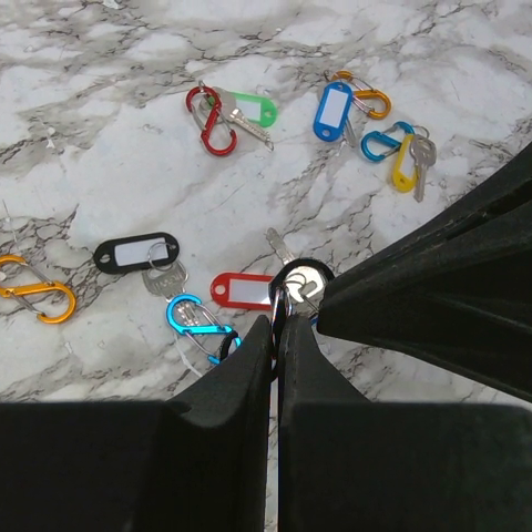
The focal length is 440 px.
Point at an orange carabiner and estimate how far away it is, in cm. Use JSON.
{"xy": [18, 293], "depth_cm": 23.6}
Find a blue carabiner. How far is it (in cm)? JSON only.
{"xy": [380, 137], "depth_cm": 32.4}
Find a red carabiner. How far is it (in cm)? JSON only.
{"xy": [203, 89], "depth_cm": 29.5}
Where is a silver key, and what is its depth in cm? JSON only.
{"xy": [422, 149], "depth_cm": 33.6}
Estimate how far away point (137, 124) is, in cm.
28.5
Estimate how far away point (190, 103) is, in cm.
29.3
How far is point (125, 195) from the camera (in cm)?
27.0
